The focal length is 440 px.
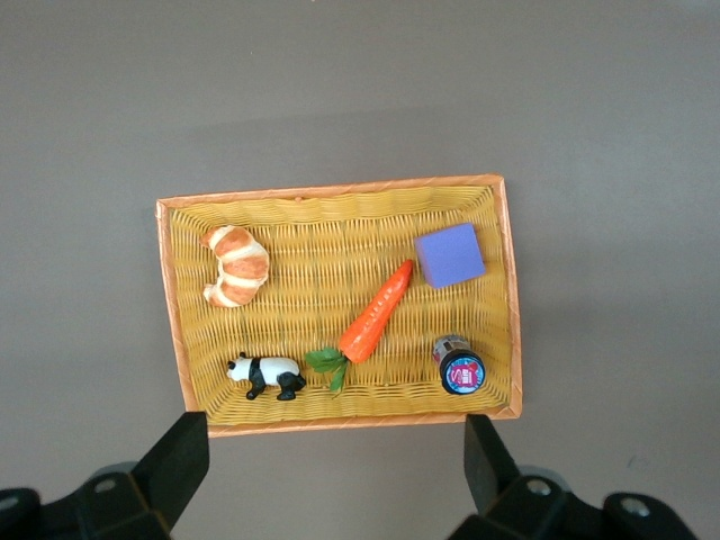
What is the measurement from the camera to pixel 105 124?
0.54 m

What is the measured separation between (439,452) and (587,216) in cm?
36.4

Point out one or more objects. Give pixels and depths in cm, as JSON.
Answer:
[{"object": "yellow tray", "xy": [339, 189], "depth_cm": 48.6}]

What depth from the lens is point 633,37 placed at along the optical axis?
528 millimetres

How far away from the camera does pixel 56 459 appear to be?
1.918 feet

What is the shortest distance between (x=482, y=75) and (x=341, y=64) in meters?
0.17

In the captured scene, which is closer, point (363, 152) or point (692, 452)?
point (363, 152)

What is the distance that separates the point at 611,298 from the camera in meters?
0.56

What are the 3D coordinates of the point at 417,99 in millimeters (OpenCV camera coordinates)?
(67, -216, 537)

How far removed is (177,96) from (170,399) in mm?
391

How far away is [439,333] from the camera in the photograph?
1.828 ft

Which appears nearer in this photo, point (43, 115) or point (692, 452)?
point (43, 115)

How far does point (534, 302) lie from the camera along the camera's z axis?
561 millimetres

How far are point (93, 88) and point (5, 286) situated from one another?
281 millimetres

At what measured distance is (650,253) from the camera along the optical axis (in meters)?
0.55

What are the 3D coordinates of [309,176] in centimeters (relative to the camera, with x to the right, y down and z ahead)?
(-6.7, -12.4, 54.7)

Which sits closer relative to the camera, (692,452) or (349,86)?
(349,86)

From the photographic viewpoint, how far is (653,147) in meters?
0.54
